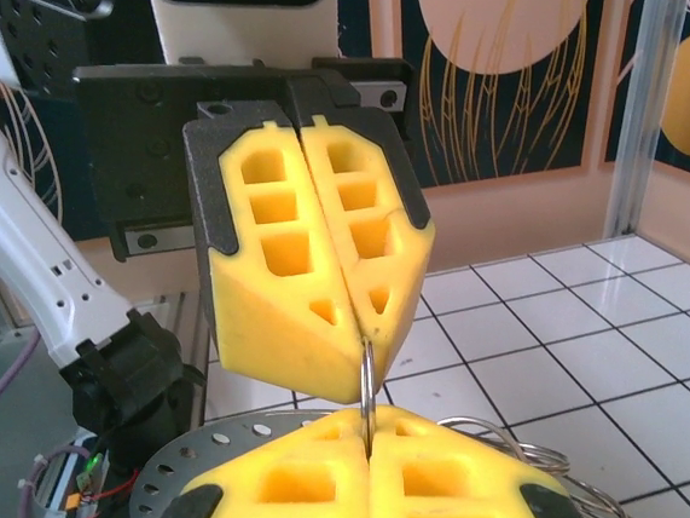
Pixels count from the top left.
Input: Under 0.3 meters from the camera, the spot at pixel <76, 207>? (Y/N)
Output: N
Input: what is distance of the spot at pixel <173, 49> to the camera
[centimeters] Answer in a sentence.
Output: The distance from the camera to the spot at pixel <173, 49> is 13.3 centimeters.
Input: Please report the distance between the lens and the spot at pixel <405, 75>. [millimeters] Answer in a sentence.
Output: From where the picture was taken, the spot at pixel <405, 75> is about 161 millimeters away.
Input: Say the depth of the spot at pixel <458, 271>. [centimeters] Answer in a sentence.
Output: From the viewpoint of this photo, the spot at pixel <458, 271> is 73.6 centimeters away.
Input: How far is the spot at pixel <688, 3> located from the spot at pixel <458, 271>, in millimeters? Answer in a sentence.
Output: Going straight from the spot at pixel <688, 3> to the spot at pixel <458, 271> covers 506 millimeters.
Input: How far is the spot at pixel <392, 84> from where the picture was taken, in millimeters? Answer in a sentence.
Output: The camera is separated from the spot at pixel <392, 84> by 159 millimeters.
